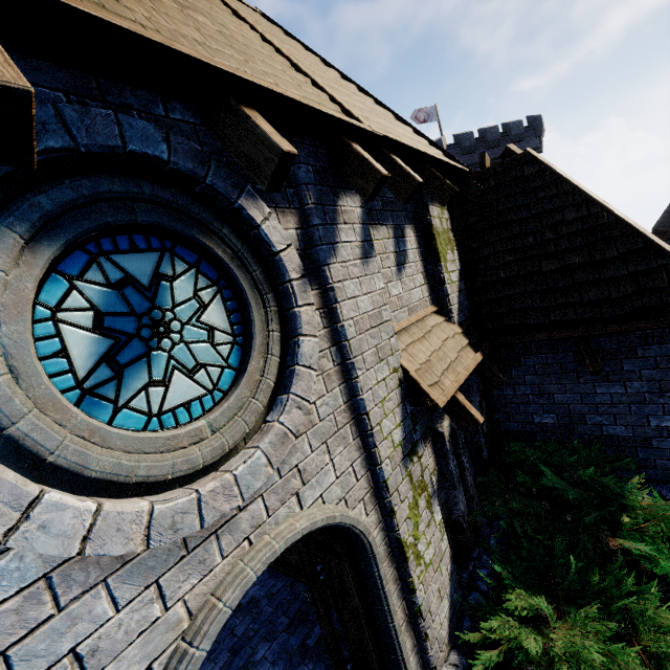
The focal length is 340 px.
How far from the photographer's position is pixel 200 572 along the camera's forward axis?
199cm

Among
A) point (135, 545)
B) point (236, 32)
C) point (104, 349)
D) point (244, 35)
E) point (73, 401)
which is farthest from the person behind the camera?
point (244, 35)

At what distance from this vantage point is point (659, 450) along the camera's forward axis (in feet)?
17.2

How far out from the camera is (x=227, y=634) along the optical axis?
4.96m

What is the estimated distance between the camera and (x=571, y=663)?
310cm

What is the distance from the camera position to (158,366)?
2.20 metres

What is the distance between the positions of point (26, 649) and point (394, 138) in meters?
4.62

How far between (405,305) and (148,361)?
3.42 metres

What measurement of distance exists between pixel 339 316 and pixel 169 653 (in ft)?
8.28

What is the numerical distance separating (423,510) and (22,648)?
350cm

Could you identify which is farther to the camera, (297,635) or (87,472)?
(297,635)

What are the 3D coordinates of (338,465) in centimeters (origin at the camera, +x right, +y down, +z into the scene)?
(3, 118, 304)

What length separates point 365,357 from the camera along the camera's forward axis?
341 cm

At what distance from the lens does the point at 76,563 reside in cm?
156

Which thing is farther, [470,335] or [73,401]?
[470,335]

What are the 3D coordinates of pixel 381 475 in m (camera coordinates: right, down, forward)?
(0.47, 1.42, 3.38)

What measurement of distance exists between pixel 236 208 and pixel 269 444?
5.83 ft

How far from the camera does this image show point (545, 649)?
3.49m

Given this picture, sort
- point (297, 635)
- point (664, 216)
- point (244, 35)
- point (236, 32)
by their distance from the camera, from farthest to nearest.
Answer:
point (664, 216), point (297, 635), point (244, 35), point (236, 32)

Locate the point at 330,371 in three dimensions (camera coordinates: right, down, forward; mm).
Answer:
(-44, 337, 3125)

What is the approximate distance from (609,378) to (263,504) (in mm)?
5790

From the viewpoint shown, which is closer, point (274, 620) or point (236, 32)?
point (236, 32)

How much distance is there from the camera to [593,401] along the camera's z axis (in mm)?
5602
